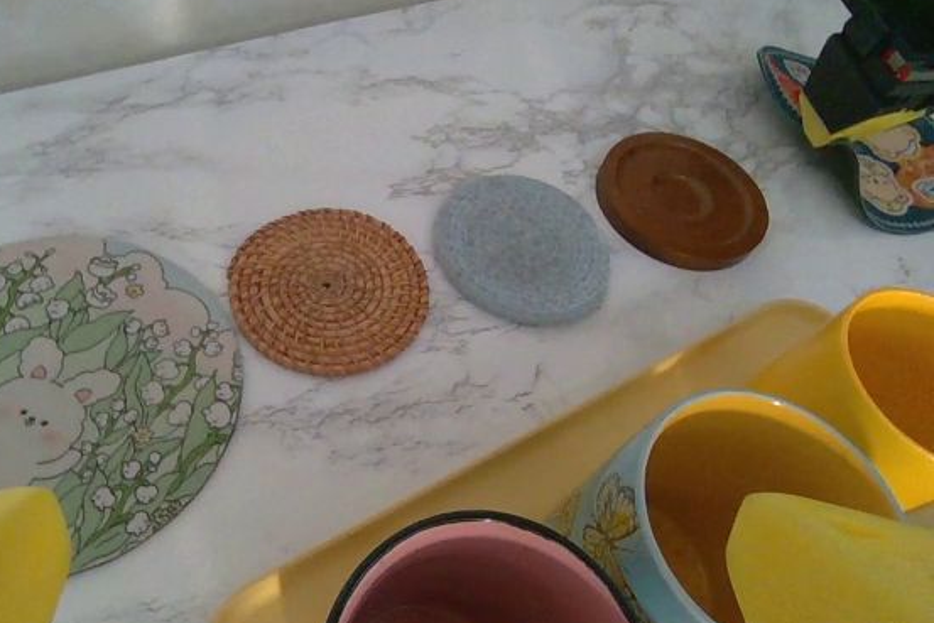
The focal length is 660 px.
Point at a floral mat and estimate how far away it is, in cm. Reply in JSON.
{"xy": [24, 394], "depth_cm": 30.6}
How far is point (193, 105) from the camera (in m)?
0.423
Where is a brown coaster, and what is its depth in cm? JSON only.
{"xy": [681, 200], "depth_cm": 42.0}
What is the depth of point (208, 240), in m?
0.368
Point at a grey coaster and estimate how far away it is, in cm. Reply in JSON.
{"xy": [524, 249], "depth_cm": 38.4}
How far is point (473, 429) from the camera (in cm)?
32.6
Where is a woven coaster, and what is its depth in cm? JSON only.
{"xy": [328, 292], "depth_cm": 35.4}
